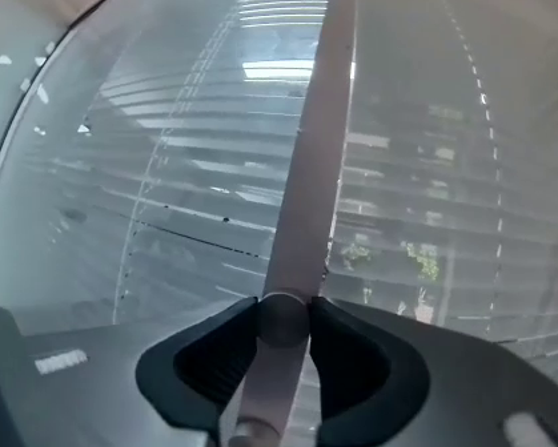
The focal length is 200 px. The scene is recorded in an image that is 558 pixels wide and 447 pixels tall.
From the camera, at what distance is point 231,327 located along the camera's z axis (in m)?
0.085

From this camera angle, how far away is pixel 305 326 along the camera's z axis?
101 millimetres

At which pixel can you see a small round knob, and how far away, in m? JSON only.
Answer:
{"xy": [280, 319], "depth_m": 0.103}

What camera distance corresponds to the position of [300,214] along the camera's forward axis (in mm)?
109

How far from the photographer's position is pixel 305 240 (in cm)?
10.8

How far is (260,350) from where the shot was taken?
106mm

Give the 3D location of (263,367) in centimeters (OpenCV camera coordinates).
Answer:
(-1.0, 8.4, 10.7)

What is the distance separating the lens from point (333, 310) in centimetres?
8.5

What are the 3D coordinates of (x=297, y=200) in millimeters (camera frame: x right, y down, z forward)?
(10, -13, 112)

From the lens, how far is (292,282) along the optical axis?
107mm

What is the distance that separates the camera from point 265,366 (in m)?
0.106
